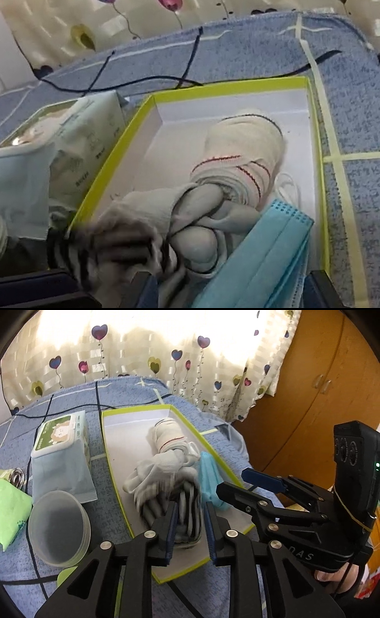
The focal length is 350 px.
Tell me the distance from the viewpoint to the cream sock roll at column 241, row 145. I need it in mm.
About 211 millimetres from the camera.
Which has more distance from the camera: the folded light-blue face masks at column 257, row 286 or the spot at column 300, row 158?
I'd go with the spot at column 300, row 158.
Which is at less depth: the spot at column 78, row 3 or the spot at column 144, row 266?
The spot at column 144, row 266 is closer to the camera.
Check if the spot at column 365, row 25 is closer to camera than the spot at column 40, row 71. (yes/no)
yes
Give me the depth of the spot at column 244, row 162. I need it in mm.
Its depth is about 201 millimetres.
Report the depth value at the spot at column 224, row 55. I need it in mm.
454 millimetres, roughly.
Tell me how far it is between the cream sock roll at column 241, row 145 and the folded light-blue face masks at column 257, row 286. I need it in mm.
Straight line: 94 millimetres.
Taking depth into account, what's the distance between the spot at column 300, row 158 and the spot at column 78, row 3, in mm?
~527 millimetres
